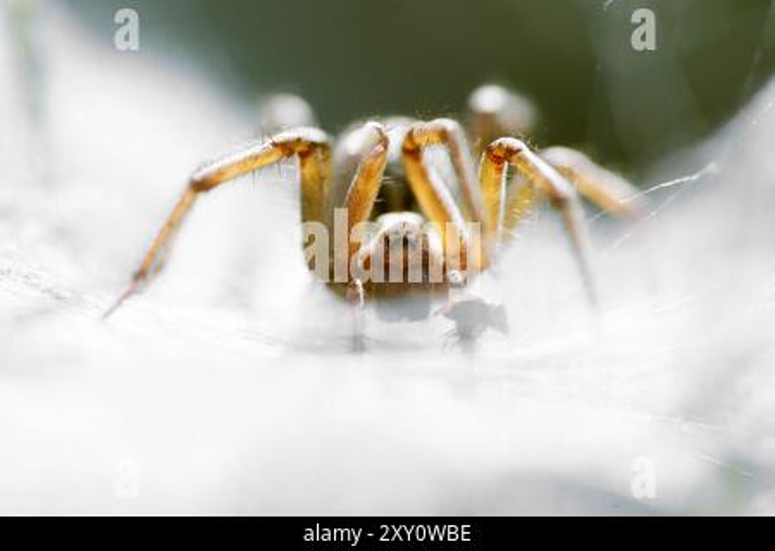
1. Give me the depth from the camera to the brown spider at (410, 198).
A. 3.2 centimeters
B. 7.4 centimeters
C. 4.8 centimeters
B
